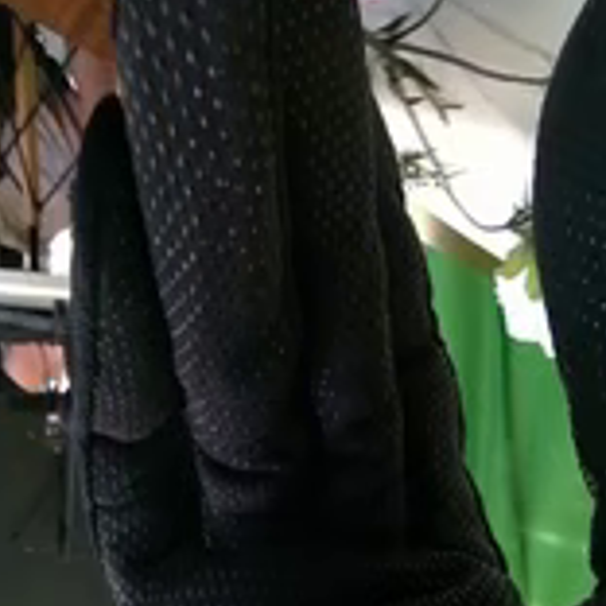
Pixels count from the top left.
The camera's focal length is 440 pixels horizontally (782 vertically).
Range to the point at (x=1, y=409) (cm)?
about 68.2 centimeters
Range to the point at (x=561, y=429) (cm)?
about 122.2 centimeters
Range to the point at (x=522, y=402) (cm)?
about 129.0 centimeters
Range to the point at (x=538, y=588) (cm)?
about 122.5 centimeters
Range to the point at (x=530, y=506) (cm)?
about 125.4 centimeters
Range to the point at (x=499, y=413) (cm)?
about 132.7 centimeters
